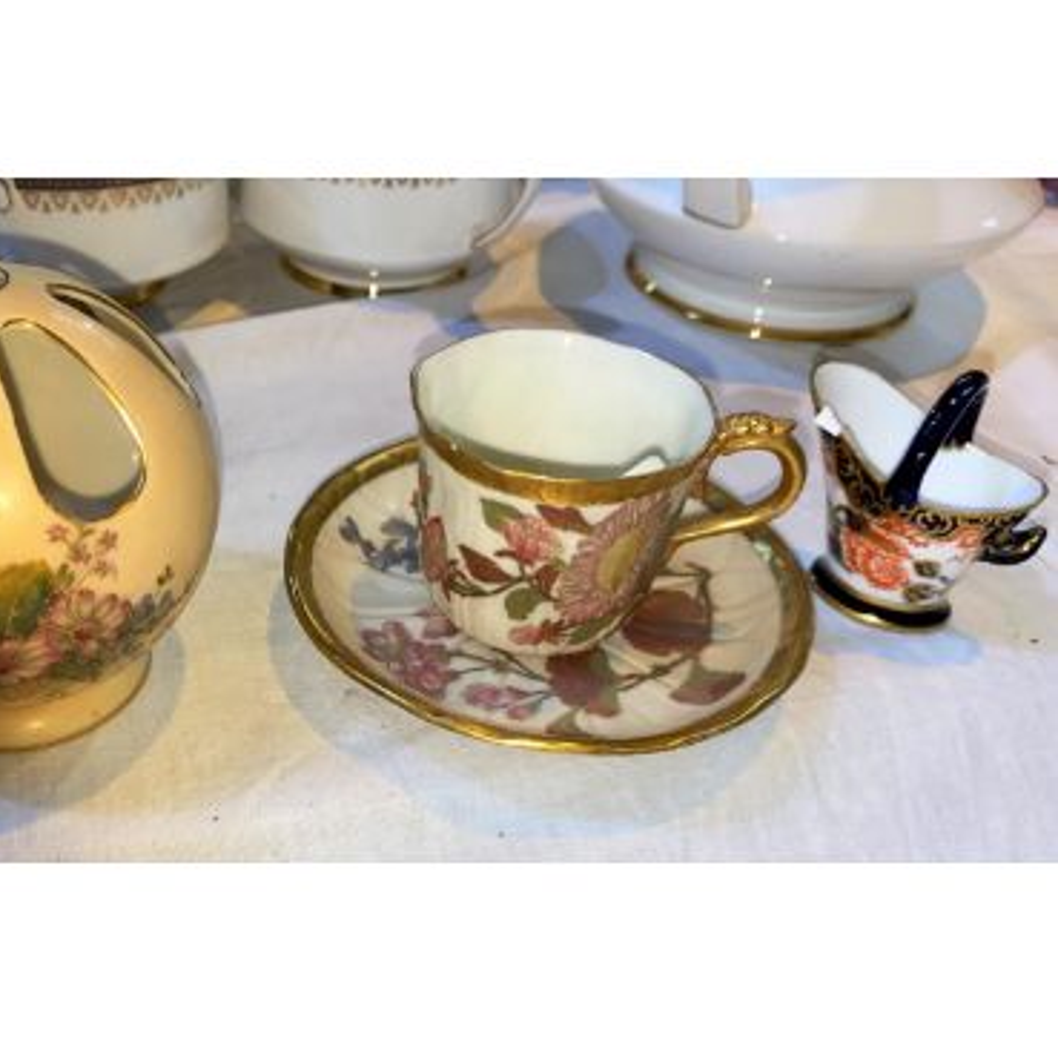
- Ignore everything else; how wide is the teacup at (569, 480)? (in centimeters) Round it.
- 9 centimeters
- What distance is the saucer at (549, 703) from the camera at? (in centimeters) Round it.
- 41 centimeters
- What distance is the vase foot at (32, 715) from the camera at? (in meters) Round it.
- 0.40 meters
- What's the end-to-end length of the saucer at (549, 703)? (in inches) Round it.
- 5 inches
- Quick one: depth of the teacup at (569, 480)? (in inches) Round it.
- 16 inches
